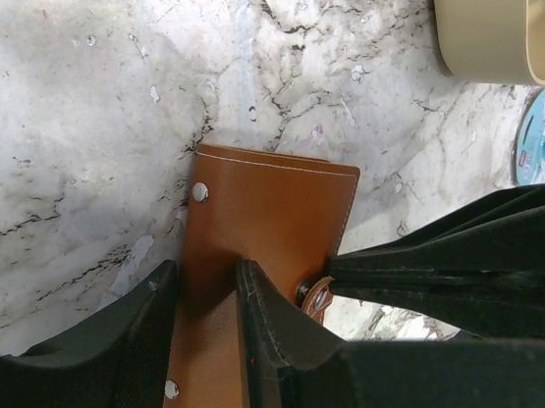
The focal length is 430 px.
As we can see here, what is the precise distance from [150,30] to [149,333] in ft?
0.284

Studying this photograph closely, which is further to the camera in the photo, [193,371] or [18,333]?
[193,371]

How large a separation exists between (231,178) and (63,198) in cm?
5.2

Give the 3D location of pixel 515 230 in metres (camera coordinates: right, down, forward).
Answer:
(0.065, 0.007, 0.122)

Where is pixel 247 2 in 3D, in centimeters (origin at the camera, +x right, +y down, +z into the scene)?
(-0.9, -6.8, 14.4)

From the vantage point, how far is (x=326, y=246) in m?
0.176

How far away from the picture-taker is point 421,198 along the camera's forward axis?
0.850 feet

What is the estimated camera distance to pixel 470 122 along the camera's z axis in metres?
0.277

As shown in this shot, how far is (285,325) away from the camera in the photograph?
0.088 metres

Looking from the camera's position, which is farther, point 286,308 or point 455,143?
point 455,143

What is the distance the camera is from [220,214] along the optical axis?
0.140 m

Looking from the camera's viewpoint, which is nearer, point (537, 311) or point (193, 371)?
point (537, 311)

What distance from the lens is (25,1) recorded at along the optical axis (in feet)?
0.326

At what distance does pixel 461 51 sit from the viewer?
0.710ft

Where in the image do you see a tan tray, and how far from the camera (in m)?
[485, 25], 0.198 m

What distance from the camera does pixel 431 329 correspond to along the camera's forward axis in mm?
320

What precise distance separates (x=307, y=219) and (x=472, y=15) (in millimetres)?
121
